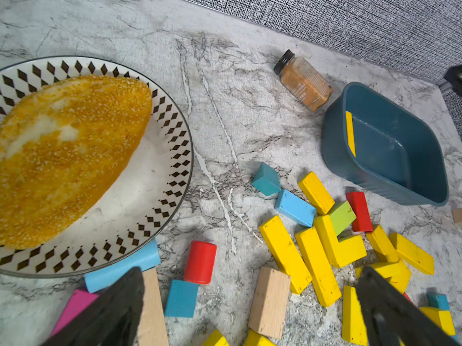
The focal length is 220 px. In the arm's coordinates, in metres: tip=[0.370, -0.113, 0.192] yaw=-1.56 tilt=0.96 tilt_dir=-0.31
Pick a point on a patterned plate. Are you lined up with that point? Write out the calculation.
Patterned plate: at (137, 207)
Spot straight below the gripper: (179, 265)
Gap right in the picture ≈ -0.051 m
Gap up in the picture ≈ 0.053 m
Picture right, in the arm's axes = (cos(yaw), sin(yaw)) = (cos(-1.56), sin(-1.56)) = (0.011, -1.000)
Picture up, in the arm's axes = (-sin(yaw), cos(yaw)) = (1.000, 0.011)
Move = gap right × picture right + gap up × picture up = -0.051 × (0.011, -1.000) + 0.053 × (1.000, 0.011) = (0.052, 0.052) m
Goal = tip + move = (0.370, -0.113) + (0.052, 0.052) = (0.422, -0.061) m
Length of the move = √(0.052² + 0.052²) = 0.074 m
Lined up (within 0.02 m)? 0.074 ≥ 0.02, so no
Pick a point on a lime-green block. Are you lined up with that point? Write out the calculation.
Lime-green block: at (340, 214)
Spot straight below the gripper: (179, 265)
Gap right in the picture ≈ 0.227 m
Gap up in the picture ≈ 0.064 m
Picture right, in the arm's axes = (cos(yaw), sin(yaw)) = (cos(-1.56), sin(-1.56)) = (0.011, -1.000)
Picture up, in the arm's axes = (-sin(yaw), cos(yaw)) = (1.000, 0.011)
Move = gap right × picture right + gap up × picture up = 0.227 × (0.011, -1.000) + 0.064 × (1.000, 0.011) = (0.066, -0.226) m
Goal = tip + move = (0.370, -0.113) + (0.066, -0.226) = (0.436, -0.339) m
Length of the move = √(0.066² + (-0.226)²) = 0.235 m
Lined up (within 0.02 m)? 0.235 ≥ 0.02, so no
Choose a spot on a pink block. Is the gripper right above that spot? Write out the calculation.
Pink block: at (82, 298)
Spot straight below the gripper: (179, 265)
Gap right in the picture ≈ -0.082 m
Gap up in the picture ≈ -0.023 m
Picture right, in the arm's axes = (cos(yaw), sin(yaw)) = (cos(-1.56), sin(-1.56)) = (0.011, -1.000)
Picture up, in the arm's axes = (-sin(yaw), cos(yaw)) = (1.000, 0.011)
Move = gap right × picture right + gap up × picture up = -0.082 × (0.011, -1.000) + (-0.023) × (1.000, 0.011) = (-0.024, 0.082) m
Goal = tip + move = (0.370, -0.113) + (-0.024, 0.082) = (0.346, -0.031) m
Length of the move = √((-0.024)² + 0.082²) = 0.085 m
Lined up (within 0.02 m)? 0.085 ≥ 0.02, so no
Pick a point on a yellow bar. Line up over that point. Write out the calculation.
Yellow bar: at (276, 237)
Spot straight below the gripper: (179, 265)
Gap right in the picture ≈ 0.115 m
Gap up in the picture ≈ 0.029 m
Picture right, in the arm's axes = (cos(yaw), sin(yaw)) = (cos(-1.56), sin(-1.56)) = (0.011, -1.000)
Picture up, in the arm's axes = (-sin(yaw), cos(yaw)) = (1.000, 0.011)
Move = gap right × picture right + gap up × picture up = 0.115 × (0.011, -1.000) + 0.029 × (1.000, 0.011) = (0.030, -0.115) m
Goal = tip + move = (0.370, -0.113) + (0.030, -0.115) = (0.400, -0.228) m
Length of the move = √(0.030² + (-0.115)²) = 0.119 m
Already lined up (within 0.02 m)? 0.119 ≥ 0.02, so no
